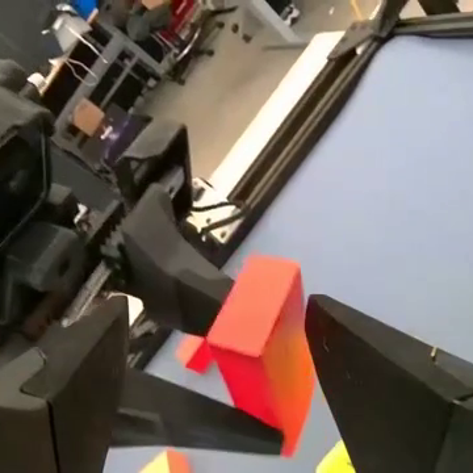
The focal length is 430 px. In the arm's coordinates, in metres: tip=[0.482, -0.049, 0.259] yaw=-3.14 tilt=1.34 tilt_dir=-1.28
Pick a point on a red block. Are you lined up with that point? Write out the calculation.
Red block: at (260, 334)
Spot straight below the gripper: (223, 315)
Error right in the image ≈ 0.007 m
Error up in the image ≈ -0.008 m
Image right, in the arm's axes = (cos(yaw), sin(yaw)) = (cos(-3.14), sin(-3.14)) = (-1.000, -0.002)
Image up, in the arm's axes = (-sin(yaw), cos(yaw)) = (0.002, -1.000)
Move = error right * image right + error up * image up = 0.007 * (-1.000, -0.002) + (-0.008) * (0.002, -1.000) = (-0.007, 0.008) m
Target = tip + move = (0.482, -0.049) + (-0.007, 0.008) = (0.475, -0.041) m
Distance to move = sqrt((-0.007)^2 + 0.008^2) = 0.011 m
Lined up (within 0.02 m)? 0.011 < 0.02, so yes
